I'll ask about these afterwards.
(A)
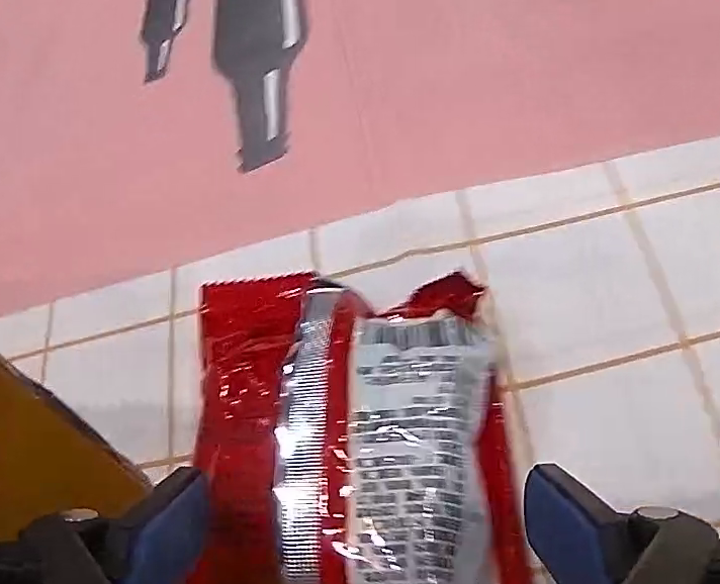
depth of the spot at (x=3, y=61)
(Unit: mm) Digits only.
370
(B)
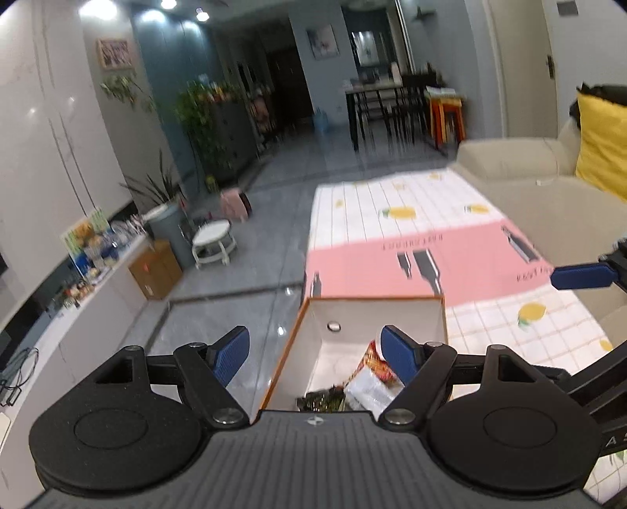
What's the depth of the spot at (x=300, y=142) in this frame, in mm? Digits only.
4322
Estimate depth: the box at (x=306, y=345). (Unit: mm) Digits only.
441
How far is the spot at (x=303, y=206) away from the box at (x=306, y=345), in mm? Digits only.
1732
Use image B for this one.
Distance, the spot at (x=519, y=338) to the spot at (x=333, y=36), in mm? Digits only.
5338
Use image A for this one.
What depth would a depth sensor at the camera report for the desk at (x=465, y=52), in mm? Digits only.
275
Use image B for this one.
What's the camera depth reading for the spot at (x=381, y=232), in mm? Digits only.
777
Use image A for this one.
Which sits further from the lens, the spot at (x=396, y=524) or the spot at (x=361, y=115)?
spot at (x=361, y=115)
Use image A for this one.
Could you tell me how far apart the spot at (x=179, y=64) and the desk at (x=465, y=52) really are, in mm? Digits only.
127
